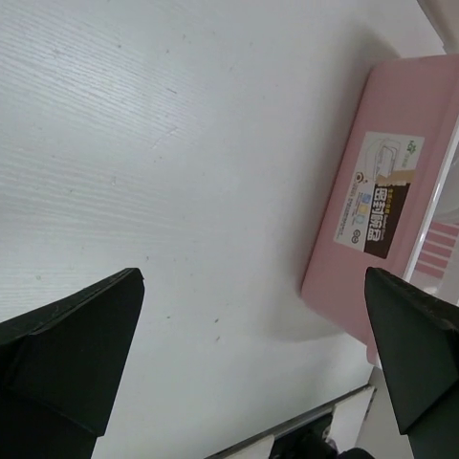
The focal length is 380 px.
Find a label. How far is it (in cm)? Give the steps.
Location: (387, 162)
Edges: (359, 249), (395, 134)
Apparent span = √((395 - 359)² + (249 - 134)²) = 121 px
Actual span ≈ 14.7 cm
Distance from the camera = focal length × actual span / apparent span = 380 × 14.7 / 121 = 46.2 cm
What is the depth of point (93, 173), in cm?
28.0
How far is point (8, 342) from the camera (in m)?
0.08
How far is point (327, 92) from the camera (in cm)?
44.4
